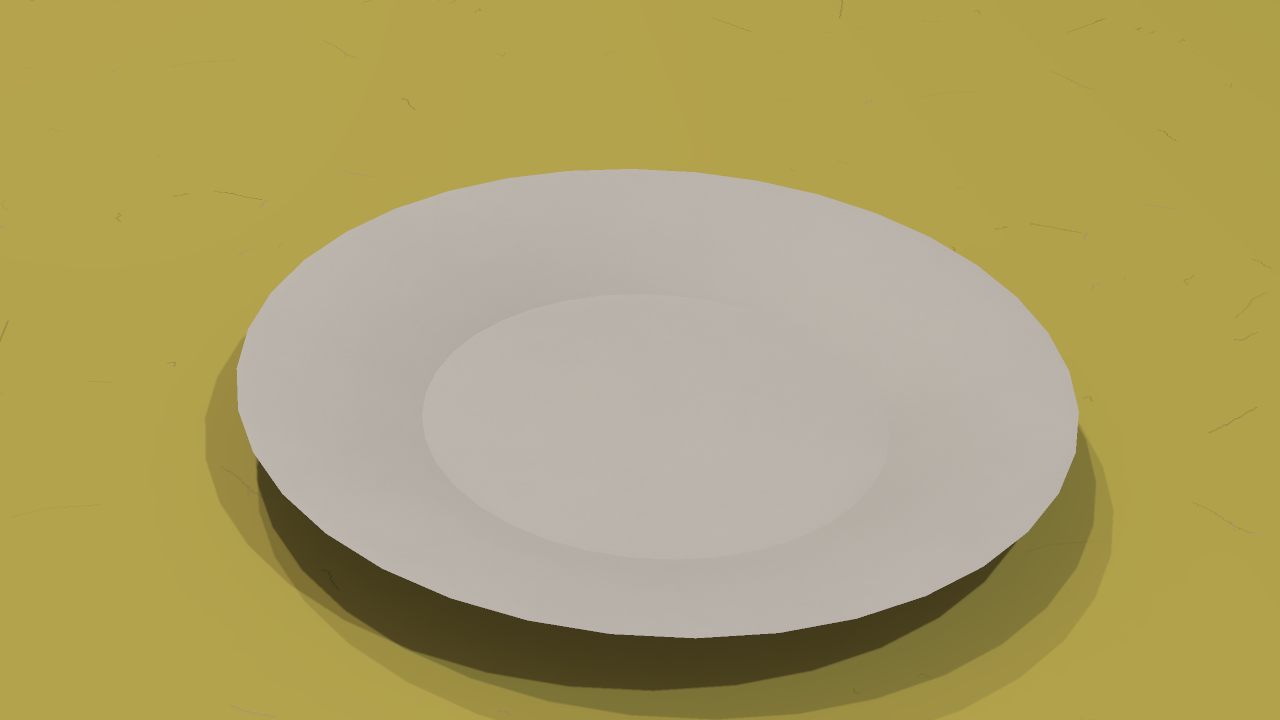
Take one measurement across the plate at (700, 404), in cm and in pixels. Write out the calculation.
Real size ≈ 17.0 cm
Endpoints: (237, 381), (1077, 424)
Apparent size = √((1077 - 237)² + (424 - 381)²) = 841 px
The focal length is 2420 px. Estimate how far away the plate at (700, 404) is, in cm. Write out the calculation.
Depth = focal length · real size / apparent size = 2420 · 17.0 / 841 = 48.9 cm
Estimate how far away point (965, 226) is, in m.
0.589
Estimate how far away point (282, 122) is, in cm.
61.7
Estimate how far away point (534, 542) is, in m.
0.465
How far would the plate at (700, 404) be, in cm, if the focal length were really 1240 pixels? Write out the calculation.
Depth = focal length · real size / apparent size = 1240 · 17.0 / 841 = 25.1 cm
